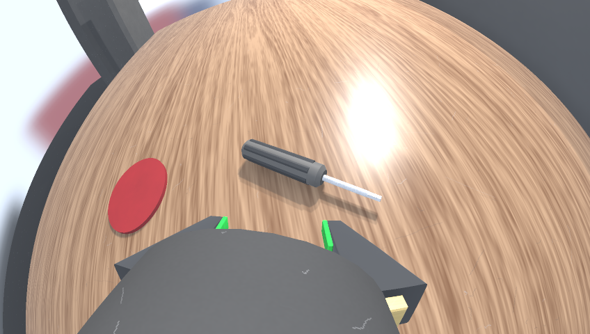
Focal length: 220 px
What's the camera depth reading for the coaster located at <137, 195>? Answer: 7.7 in
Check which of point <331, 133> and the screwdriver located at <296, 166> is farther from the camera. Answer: point <331, 133>
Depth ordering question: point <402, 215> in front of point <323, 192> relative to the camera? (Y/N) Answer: Y
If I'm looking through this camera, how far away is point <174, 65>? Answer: 15.8 in
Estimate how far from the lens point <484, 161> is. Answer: 6.0 in
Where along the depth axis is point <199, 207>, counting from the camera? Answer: 7.1 in
